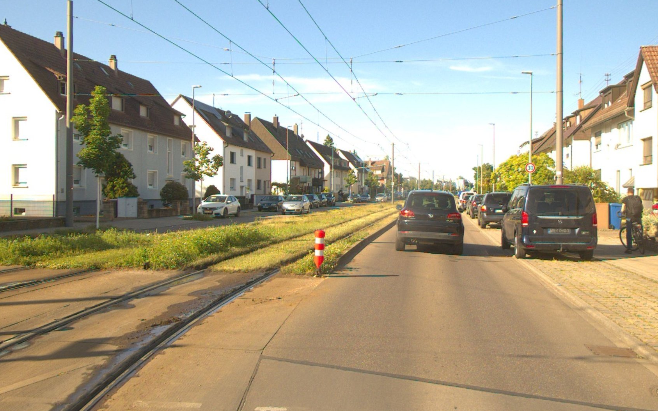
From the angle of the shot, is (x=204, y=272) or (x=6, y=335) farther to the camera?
(x=204, y=272)

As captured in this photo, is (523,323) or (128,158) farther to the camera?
(128,158)

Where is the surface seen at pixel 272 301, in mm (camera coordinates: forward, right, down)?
(8920, -797, 1290)

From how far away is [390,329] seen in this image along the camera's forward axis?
7248 mm

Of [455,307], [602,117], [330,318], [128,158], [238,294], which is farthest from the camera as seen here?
[128,158]

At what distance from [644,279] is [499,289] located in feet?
11.3

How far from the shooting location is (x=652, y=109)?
105 ft

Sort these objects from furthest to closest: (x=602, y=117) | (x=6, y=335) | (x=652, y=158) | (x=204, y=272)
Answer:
1. (x=602, y=117)
2. (x=652, y=158)
3. (x=204, y=272)
4. (x=6, y=335)

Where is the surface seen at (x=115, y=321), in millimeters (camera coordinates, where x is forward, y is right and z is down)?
(7357, -2489, 1294)

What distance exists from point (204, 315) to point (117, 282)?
344cm

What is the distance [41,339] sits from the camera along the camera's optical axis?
644cm

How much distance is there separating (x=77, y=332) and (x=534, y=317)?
565cm

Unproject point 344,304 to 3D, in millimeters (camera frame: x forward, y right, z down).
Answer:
(8817, 222, 1313)

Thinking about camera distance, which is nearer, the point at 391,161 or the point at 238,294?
the point at 238,294

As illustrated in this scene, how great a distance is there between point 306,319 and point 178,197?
4230cm

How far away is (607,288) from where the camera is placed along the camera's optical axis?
1104 centimetres

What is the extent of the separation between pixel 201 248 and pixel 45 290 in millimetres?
4691

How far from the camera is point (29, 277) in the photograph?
11.1 meters

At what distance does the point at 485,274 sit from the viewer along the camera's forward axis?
12871 millimetres

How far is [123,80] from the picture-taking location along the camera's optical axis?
5499 cm

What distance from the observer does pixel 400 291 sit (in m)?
10.1

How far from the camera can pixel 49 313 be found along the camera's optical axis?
25.7 feet

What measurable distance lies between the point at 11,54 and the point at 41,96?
122 inches
